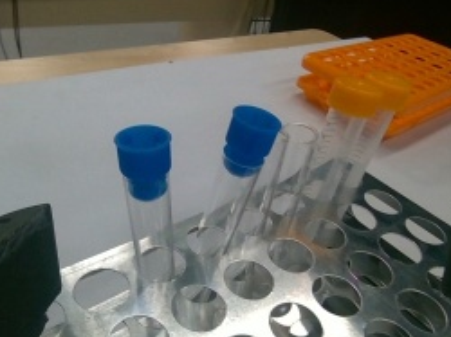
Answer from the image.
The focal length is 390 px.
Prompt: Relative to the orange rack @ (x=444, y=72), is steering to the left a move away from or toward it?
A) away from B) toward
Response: A

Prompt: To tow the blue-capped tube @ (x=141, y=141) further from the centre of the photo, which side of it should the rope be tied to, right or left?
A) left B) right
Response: A

